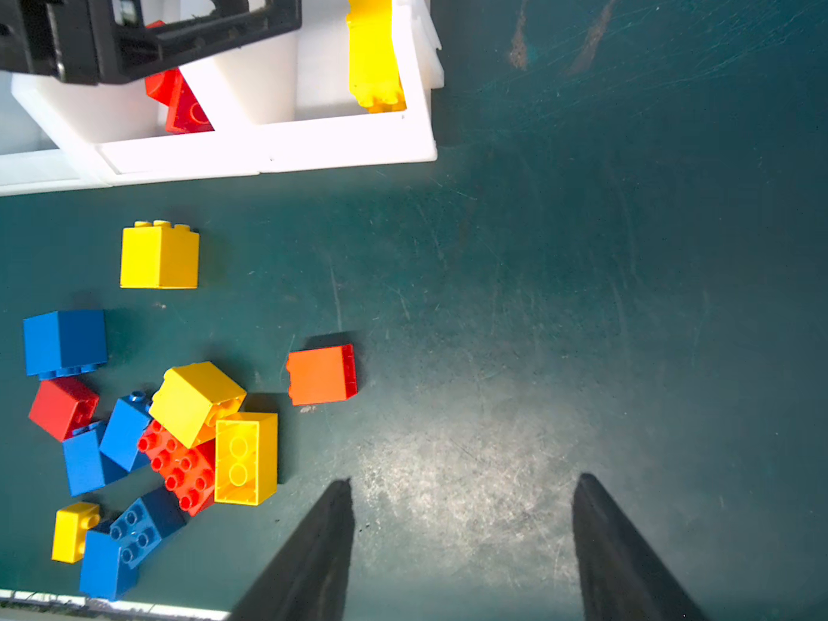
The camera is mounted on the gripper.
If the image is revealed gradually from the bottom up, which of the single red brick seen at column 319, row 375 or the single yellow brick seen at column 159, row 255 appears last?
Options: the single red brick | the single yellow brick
the single yellow brick
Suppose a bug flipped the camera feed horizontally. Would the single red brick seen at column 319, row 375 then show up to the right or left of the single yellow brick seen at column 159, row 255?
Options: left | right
left
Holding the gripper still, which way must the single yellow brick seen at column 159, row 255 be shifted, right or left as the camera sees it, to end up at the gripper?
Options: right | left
right
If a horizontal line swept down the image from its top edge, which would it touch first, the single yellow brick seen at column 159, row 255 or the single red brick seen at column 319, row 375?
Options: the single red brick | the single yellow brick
the single yellow brick
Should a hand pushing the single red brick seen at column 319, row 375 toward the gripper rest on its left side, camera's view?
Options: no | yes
yes
